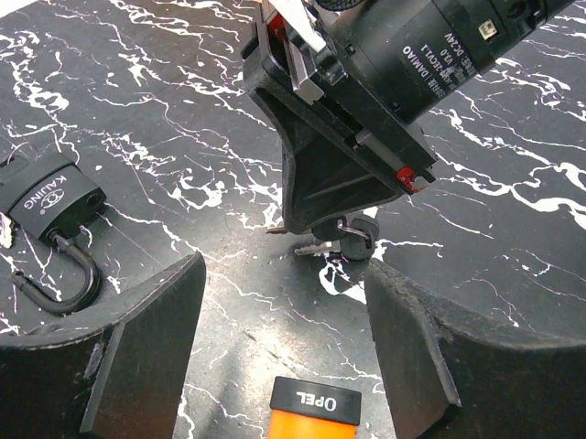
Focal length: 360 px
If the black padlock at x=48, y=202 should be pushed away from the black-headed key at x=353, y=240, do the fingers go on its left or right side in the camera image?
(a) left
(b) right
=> (b)
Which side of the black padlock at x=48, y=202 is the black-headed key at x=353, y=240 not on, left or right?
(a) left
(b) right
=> (a)
